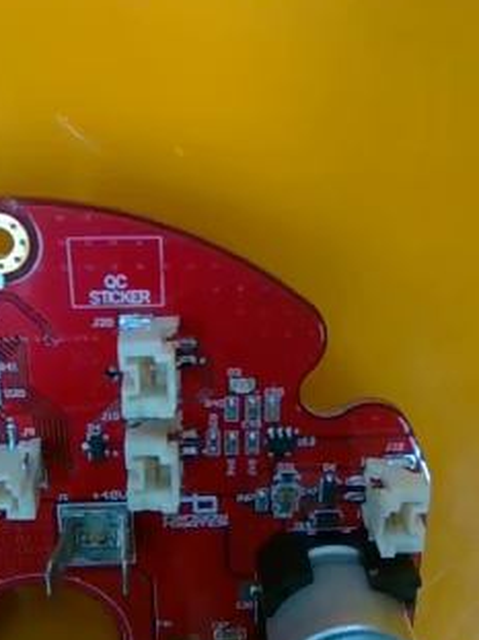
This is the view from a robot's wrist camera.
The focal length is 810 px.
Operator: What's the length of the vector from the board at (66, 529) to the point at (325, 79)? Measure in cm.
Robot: The straight-line distance between the board at (66, 529) and the point at (325, 79) is 5.8 cm.
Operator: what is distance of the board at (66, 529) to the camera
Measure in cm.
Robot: The estimated depth of the board at (66, 529) from the camera is 9.0 cm.
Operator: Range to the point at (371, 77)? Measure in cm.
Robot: In camera coordinates, the point at (371, 77) has a depth of 9.3 cm.
